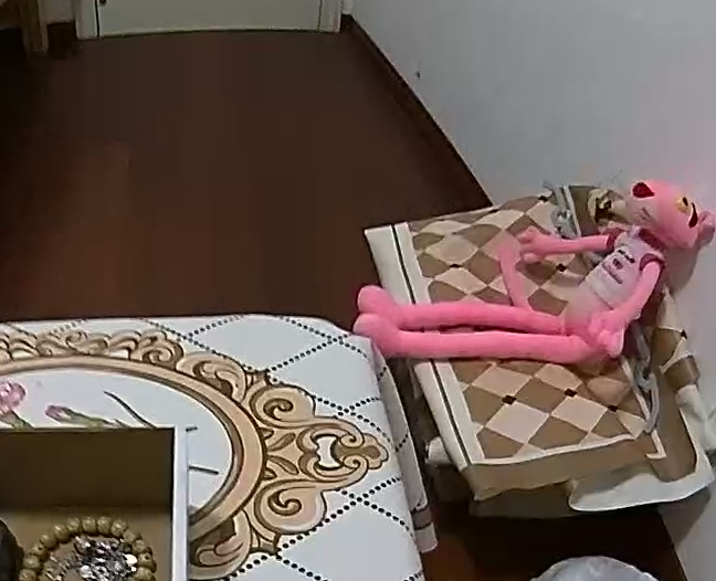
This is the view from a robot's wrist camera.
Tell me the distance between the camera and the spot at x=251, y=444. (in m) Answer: 0.41
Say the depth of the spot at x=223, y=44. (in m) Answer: 2.20
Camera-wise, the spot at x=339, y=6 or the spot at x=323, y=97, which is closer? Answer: spot at x=323, y=97
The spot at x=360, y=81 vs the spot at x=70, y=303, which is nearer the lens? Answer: spot at x=70, y=303
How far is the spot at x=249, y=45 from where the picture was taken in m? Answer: 2.22
